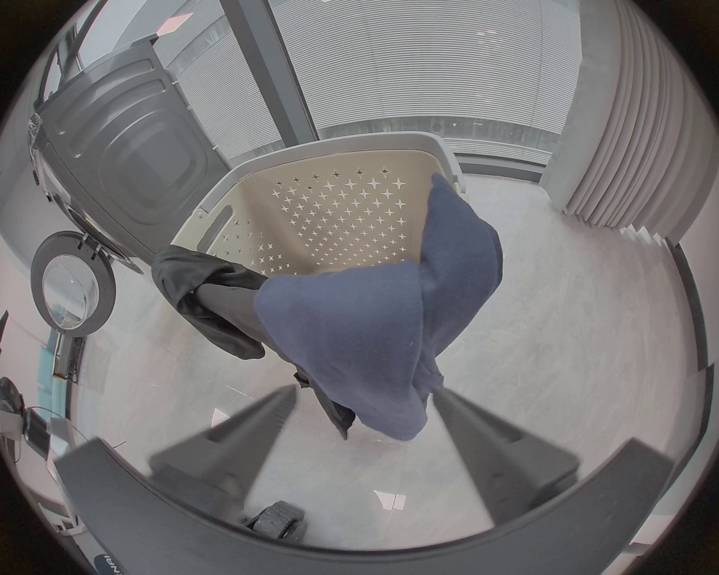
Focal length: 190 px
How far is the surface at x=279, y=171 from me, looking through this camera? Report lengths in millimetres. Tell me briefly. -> Relative to the camera, the surface at x=279, y=171 sits at a depth of 302 millimetres.
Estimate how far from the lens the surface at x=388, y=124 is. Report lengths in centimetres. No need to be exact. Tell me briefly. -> The camera is separated from the surface at x=388, y=124 by 65 centimetres.
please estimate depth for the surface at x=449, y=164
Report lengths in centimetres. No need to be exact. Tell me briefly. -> The surface at x=449, y=164 has a depth from the camera of 16 centimetres.
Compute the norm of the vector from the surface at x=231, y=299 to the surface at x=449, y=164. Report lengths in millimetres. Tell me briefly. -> Measured point to point, the surface at x=231, y=299 and the surface at x=449, y=164 are 250 millimetres apart.
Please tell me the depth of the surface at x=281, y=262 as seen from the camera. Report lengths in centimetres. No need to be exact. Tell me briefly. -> The surface at x=281, y=262 sits 46 centimetres from the camera.
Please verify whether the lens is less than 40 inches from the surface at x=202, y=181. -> yes
